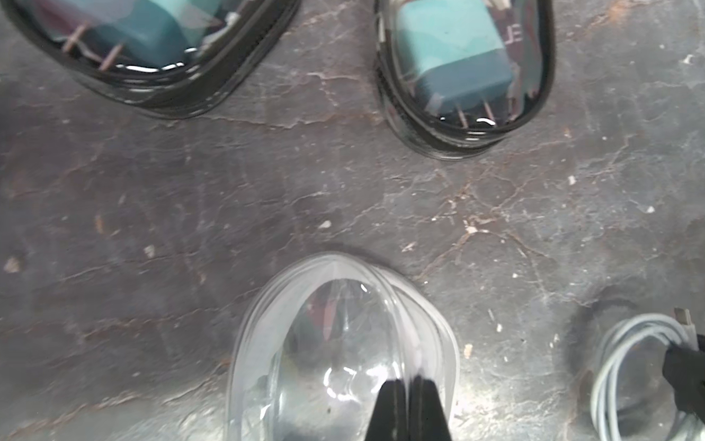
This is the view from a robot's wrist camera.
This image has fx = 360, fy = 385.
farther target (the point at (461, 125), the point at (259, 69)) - The point at (259, 69).
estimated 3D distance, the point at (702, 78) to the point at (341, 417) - 0.277m.
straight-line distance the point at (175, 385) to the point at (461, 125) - 0.154m.
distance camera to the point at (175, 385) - 0.161m.
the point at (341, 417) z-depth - 0.160m.
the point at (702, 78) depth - 0.189m.
